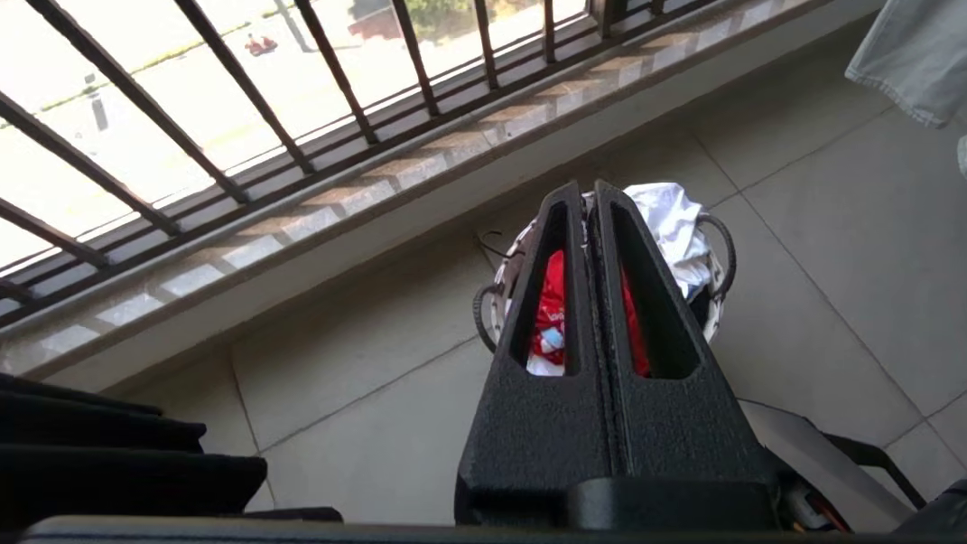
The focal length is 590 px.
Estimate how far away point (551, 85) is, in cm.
123.6
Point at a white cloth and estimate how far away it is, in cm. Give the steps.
Location: (667, 208)
Opposite edges: (654, 183), (709, 281)
Apparent size = √((709 - 654)² + (281 - 183)²) = 112 px
Actual size ≈ 19.3 cm
Distance from the camera = focal length · actual size / apparent size = 590 · 19.3 / 112 = 101.7 cm
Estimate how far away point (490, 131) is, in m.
1.21
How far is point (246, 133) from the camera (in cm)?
103.5
